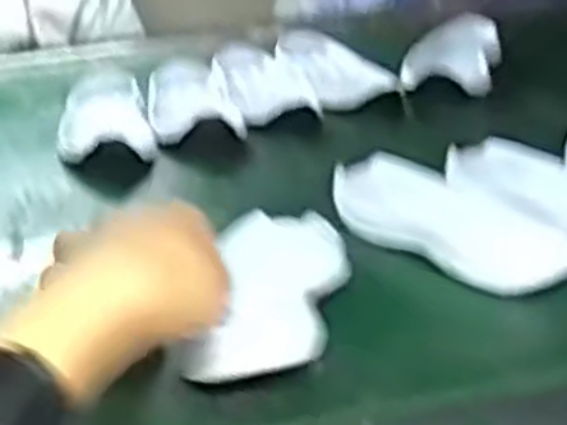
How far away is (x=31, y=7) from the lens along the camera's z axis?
1.421 metres

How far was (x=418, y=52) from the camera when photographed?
33.82 inches

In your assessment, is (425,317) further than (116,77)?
No

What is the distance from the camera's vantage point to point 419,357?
1.439 ft

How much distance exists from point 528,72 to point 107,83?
14.42 inches

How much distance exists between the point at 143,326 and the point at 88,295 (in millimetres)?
21

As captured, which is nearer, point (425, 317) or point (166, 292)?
point (166, 292)

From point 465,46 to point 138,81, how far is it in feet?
0.932

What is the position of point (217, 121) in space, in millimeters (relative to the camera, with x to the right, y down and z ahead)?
(-48, -65, 706)

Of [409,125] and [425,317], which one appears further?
[409,125]

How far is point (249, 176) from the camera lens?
0.678 m

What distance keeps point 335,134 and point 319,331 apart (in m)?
0.331

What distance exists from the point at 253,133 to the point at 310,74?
5.58 inches

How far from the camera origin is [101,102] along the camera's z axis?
2.439ft

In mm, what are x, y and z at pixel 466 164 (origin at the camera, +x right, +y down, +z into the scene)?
(113, -30, 636)

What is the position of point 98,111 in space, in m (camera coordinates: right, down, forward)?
(-0.139, -0.076, 0.731)

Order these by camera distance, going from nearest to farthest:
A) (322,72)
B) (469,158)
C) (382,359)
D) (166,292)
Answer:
(166,292) → (382,359) → (469,158) → (322,72)

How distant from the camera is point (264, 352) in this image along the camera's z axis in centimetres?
41.5

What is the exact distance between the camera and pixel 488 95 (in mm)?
828

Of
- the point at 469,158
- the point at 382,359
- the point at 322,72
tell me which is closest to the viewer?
the point at 382,359

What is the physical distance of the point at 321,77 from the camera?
33.42 inches

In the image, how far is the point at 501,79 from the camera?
2.835ft

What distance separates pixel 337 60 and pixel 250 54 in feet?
0.250
